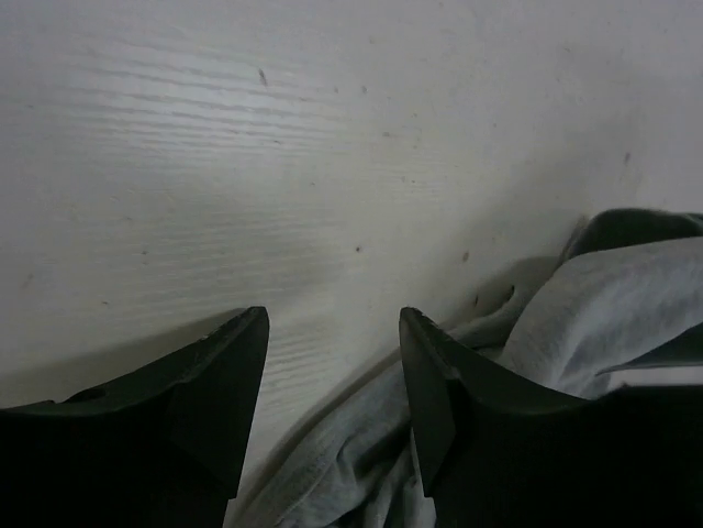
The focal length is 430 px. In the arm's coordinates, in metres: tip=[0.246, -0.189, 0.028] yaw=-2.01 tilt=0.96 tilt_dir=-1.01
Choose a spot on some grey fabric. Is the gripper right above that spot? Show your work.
Grey fabric: pixel (611, 305)
Where the gripper would land: (300, 308)
Gap right in the picture ≈ 0.123 m
Gap up in the picture ≈ -0.004 m
Picture right, in the arm's axes = (cos(yaw), sin(yaw)) = (cos(-2.01), sin(-2.01)) = (-0.425, -0.905)
Picture up, in the arm's axes = (-sin(yaw), cos(yaw)) = (0.905, -0.425)
Move = gap right × picture right + gap up × picture up = 0.123 × (-0.425, -0.905) + (-0.004) × (0.905, -0.425) = (-0.056, -0.110) m
New position = tip + move = (0.246, -0.189) + (-0.056, -0.110) = (0.190, -0.299) m
Distance to move = √((-0.056)² + (-0.110)²) = 0.123 m
Lined up (within 0.02 m)? 0.123 ≥ 0.02, so no
